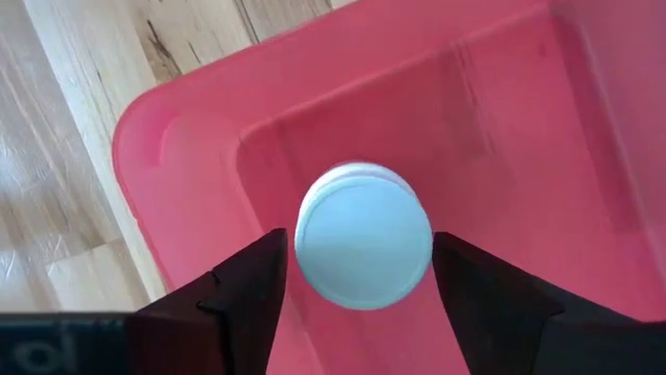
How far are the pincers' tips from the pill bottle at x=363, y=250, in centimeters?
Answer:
2.5 cm from the fingertips.
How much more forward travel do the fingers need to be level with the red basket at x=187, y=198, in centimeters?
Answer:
Looks like 1.9 cm.
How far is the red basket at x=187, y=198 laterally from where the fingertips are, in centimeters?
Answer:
That's 6.5 cm to the left.
